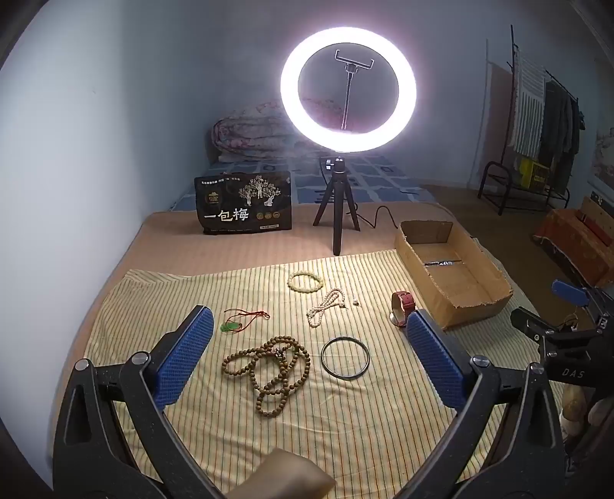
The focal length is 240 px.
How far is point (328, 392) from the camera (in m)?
0.257
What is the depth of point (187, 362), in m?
0.077
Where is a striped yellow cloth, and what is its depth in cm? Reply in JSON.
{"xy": [345, 422], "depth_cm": 22.1}
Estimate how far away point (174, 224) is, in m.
0.589
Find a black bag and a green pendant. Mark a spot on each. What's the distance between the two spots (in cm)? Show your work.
Black bag: pixel (243, 204), depth ≈ 53.7 cm
Green pendant: pixel (231, 326), depth ≈ 34.1 cm
Gap in the image plane ≈ 22.4 cm
Depth gap = 53.7 − 34.1 = 19.6 cm
Straight-line distance = √(gap in the image plane² + depth gap²) = √(22.4² + 19.6²) = 29.8 cm
